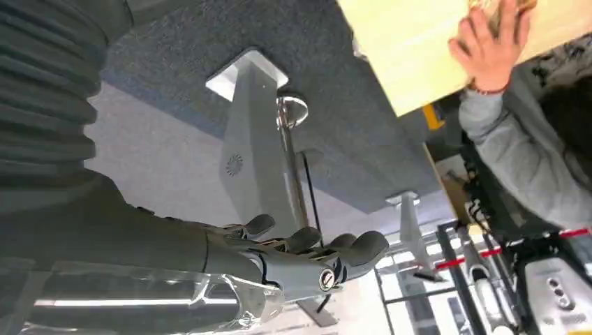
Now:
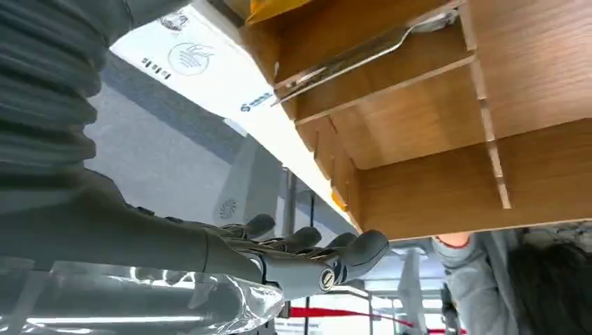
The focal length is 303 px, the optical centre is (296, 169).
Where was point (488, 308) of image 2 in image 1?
[528, 157]
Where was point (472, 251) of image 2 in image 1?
[501, 111]
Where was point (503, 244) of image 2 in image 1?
[528, 97]
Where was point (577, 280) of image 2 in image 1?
out of view
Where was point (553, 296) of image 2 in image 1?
out of view
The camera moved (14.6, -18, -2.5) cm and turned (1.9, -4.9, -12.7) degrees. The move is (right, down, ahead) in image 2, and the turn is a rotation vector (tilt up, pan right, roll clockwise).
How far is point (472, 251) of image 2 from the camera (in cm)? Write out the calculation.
Match in image 1: (501, 111)
Lens distortion: small
Corrected for the turn = (501, 111) rotated by (-1.9, 4.9, 12.7) degrees = (548, 170)
Shift in y = 170 - 251 = -81 px
Pixels from centre = 170 - 169 = 1 px
Depth = (focal length × move down - pixels from centre × move ahead) / shift = (303 × (-18) - 1 × (-2.5)) / (-81) = (-5454 - (-2.5)) / (-81) = -5451.5 / (-81) = 67.3 cm
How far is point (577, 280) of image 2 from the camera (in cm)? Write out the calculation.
Match in image 1: out of view, so can't triangulate
Estimated depth ≈ 55.3 cm
